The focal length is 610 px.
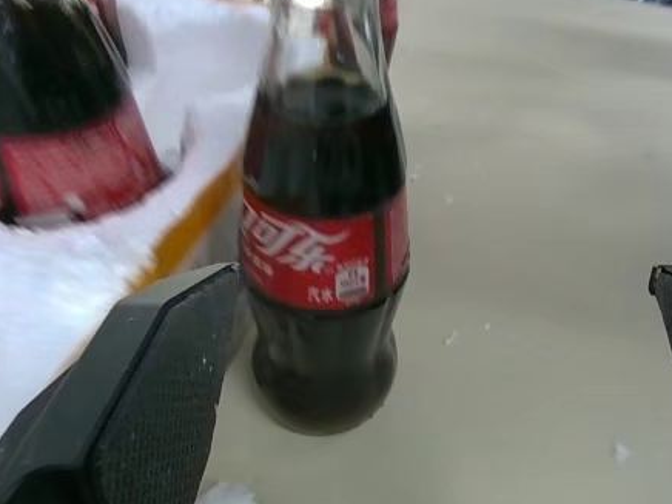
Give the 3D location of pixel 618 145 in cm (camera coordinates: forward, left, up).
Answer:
(38.3, -18.6, 7.0)

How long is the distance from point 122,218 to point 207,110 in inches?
2.26

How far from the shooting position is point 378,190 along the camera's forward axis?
0.546 feet

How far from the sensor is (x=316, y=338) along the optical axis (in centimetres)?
19.2

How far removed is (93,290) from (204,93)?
105mm

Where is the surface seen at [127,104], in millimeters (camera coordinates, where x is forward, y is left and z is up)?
(184, 61, 44)

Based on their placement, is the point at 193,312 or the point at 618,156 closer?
the point at 193,312

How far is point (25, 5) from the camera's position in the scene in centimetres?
16.0

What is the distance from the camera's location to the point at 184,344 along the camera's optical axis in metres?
0.08

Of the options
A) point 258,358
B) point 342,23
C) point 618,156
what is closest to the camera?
point 342,23

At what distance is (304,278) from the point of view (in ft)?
0.57

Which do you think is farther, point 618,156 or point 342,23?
point 618,156

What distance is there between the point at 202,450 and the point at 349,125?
9.5 centimetres

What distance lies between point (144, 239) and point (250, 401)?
3.66 inches

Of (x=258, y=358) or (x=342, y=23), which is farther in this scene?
(x=258, y=358)

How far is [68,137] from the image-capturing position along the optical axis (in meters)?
0.17

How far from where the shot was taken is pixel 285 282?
0.583 feet

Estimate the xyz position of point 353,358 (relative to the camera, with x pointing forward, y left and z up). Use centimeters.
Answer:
(20.5, -0.6, -3.6)

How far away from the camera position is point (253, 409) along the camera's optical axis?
24.3cm

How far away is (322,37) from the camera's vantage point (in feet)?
0.48

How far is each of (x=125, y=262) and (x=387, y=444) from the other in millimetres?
119

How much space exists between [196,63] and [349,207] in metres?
0.13

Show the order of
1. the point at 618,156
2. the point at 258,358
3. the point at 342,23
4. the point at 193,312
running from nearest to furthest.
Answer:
the point at 193,312, the point at 342,23, the point at 258,358, the point at 618,156
